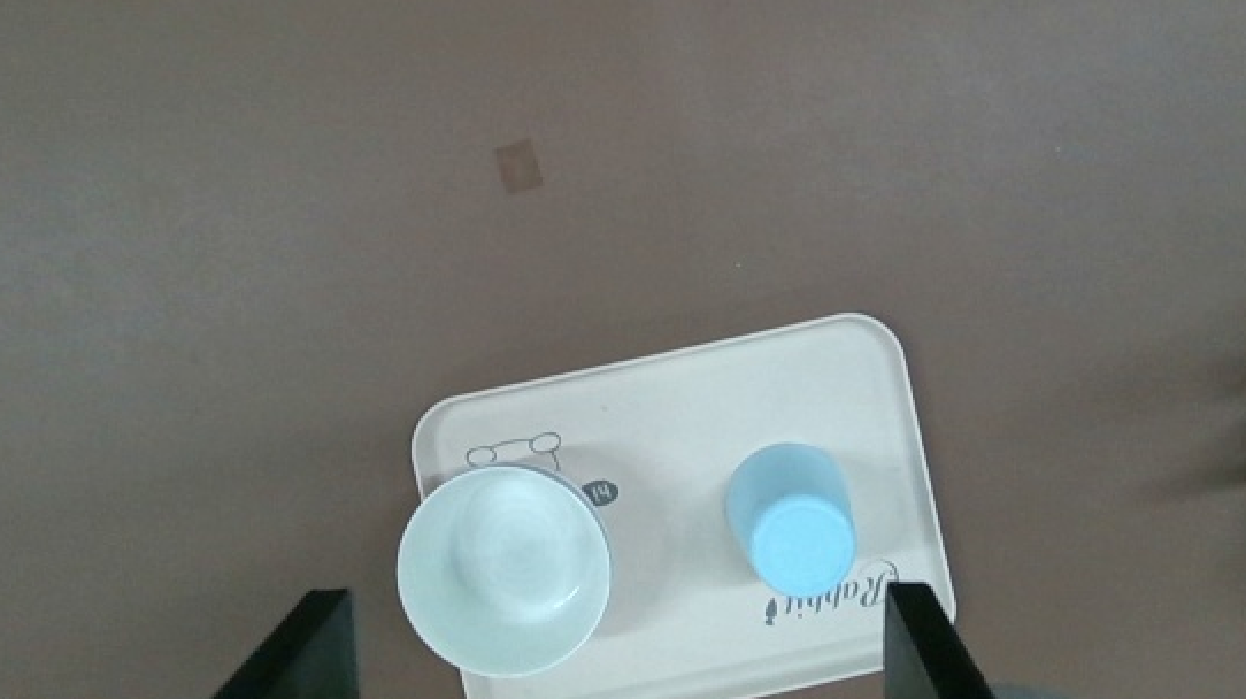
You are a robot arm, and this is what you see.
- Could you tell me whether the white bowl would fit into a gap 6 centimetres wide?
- no
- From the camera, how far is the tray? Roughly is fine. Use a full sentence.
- Relative to the camera, the tray sits at a depth of 55 centimetres.
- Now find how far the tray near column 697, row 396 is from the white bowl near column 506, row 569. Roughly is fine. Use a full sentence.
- The distance of the white bowl from the tray is about 15 centimetres.
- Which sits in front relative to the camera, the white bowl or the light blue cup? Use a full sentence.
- Of the two, the white bowl and the light blue cup, the one nearest the camera is the light blue cup.
